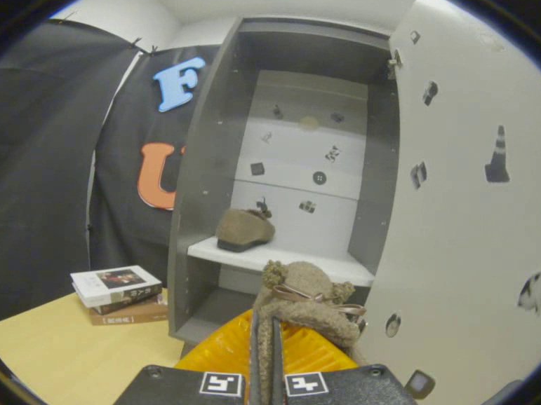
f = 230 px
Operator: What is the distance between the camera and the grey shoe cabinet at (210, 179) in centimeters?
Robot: 46.8 centimeters
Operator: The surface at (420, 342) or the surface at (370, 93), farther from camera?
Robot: the surface at (370, 93)
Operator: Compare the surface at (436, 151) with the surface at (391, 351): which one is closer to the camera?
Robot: the surface at (391, 351)
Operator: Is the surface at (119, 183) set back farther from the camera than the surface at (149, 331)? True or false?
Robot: true
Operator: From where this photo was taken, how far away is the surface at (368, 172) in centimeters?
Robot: 56.1 centimeters
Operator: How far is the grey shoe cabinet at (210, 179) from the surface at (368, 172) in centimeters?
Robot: 39.2 centimeters
